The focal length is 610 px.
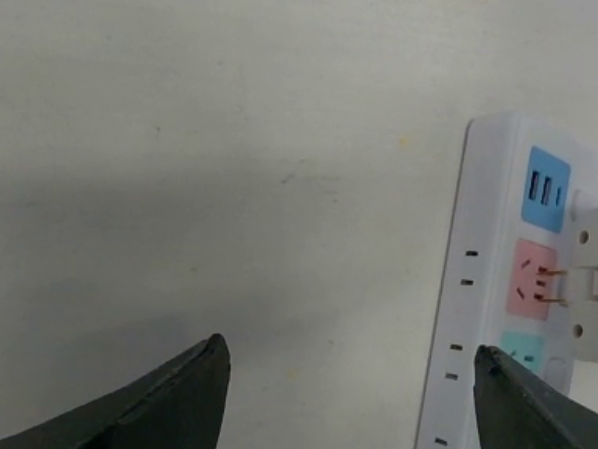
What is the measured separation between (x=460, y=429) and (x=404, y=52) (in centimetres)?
16.1

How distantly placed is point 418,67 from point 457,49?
28 millimetres

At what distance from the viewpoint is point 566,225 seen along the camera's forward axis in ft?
0.908

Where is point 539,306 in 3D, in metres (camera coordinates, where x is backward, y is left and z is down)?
(-0.267, -0.110, 0.037)

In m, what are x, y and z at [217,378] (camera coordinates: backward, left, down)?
(-0.142, 0.019, 0.036)

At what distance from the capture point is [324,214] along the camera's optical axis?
0.776 feet

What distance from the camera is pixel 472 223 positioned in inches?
10.34

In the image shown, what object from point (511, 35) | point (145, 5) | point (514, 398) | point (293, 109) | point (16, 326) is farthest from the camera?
point (511, 35)

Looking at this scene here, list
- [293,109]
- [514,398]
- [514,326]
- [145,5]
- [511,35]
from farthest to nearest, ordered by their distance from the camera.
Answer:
[511,35] → [514,326] → [293,109] → [145,5] → [514,398]

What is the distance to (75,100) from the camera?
187 mm

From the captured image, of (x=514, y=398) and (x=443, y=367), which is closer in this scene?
(x=514, y=398)

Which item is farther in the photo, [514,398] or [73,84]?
[73,84]

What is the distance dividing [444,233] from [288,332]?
0.092 m

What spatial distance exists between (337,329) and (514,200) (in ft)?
0.311

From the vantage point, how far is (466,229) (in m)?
0.265

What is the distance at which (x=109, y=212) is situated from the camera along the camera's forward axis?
19.2cm

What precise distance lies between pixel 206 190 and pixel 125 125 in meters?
0.032

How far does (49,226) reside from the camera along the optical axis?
0.182 meters

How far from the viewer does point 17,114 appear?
0.586ft

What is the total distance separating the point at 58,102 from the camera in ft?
0.606

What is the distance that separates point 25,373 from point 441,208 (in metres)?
0.177

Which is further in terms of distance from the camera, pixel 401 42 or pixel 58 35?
pixel 401 42

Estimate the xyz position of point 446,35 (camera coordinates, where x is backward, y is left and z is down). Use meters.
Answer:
(-0.275, -0.066, -0.084)
